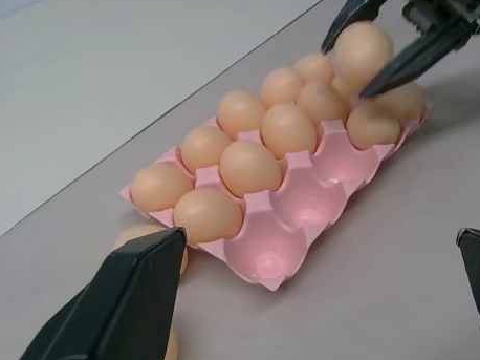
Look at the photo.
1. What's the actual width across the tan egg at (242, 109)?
1.5 in.
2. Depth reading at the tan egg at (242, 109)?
12.3 in.
